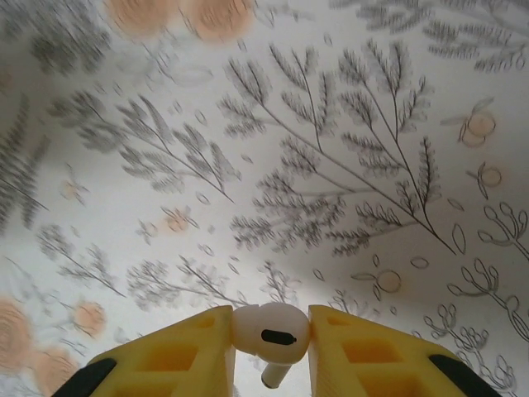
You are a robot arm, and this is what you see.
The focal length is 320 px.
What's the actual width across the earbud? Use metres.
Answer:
0.017 m.
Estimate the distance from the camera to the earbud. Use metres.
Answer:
0.080 m.
